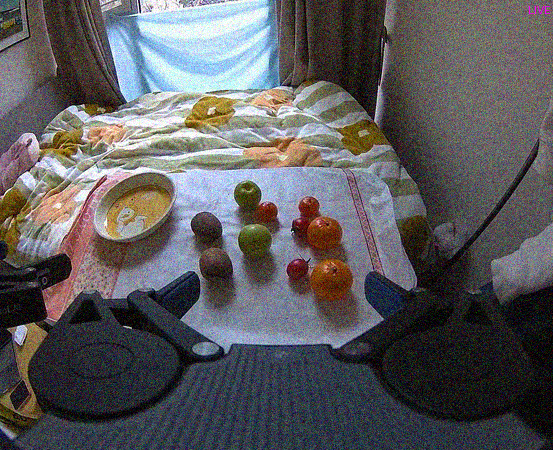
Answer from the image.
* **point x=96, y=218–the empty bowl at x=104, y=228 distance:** 3 centimetres.
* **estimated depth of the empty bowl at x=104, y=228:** 45 centimetres.
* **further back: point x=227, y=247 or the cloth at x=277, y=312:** Point x=227, y=247.
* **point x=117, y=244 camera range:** 44 centimetres.
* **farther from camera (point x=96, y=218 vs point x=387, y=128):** Point x=387, y=128.
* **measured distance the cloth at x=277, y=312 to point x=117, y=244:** 34 centimetres.
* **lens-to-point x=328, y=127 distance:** 106 centimetres.
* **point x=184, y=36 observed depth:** 130 centimetres.
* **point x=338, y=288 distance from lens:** 35 centimetres.
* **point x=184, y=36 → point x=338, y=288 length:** 172 centimetres.
